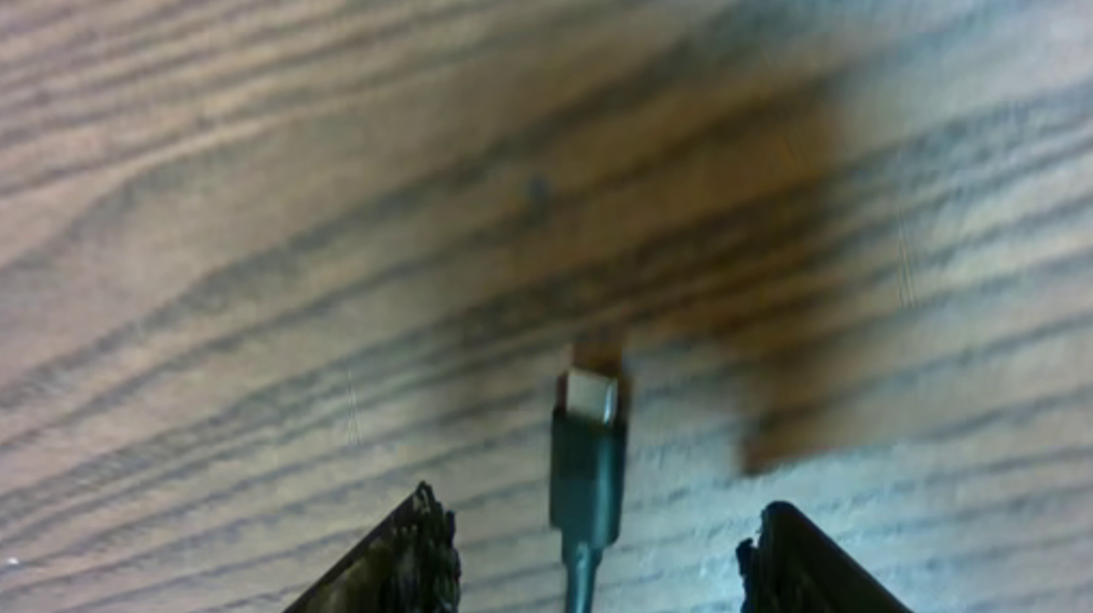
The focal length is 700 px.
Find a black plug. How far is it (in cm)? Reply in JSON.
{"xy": [590, 424], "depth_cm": 10.7}
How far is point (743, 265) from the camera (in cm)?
10.0
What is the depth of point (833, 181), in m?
0.095
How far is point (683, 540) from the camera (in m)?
0.113
